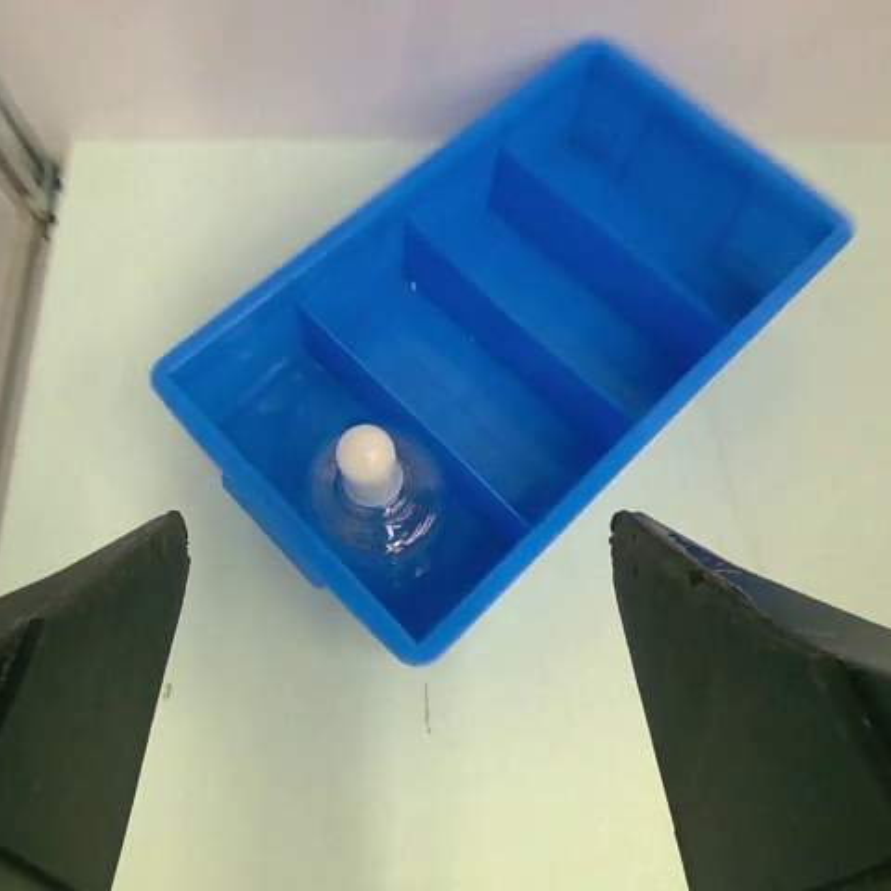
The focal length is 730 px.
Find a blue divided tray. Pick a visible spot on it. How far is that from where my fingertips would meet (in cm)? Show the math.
Where the fingertips would meet: pixel (398, 537), depth ≈ 14.9 cm
Blue divided tray: pixel (589, 175), depth ≈ 50.0 cm
Forward = object depth - fingertip depth = 50.0 - 14.9 = 35.1 cm
Right of the fingertips ≈ 12.8 cm
Down from the fingertips ≈ -20.9 cm
Total distance = √(forward² + right² + down²) = √(35.1² + 12.8² + (-20.9)²) = 42.8 cm
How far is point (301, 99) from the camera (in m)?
0.47
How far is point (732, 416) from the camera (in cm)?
44.3
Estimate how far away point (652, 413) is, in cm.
35.2
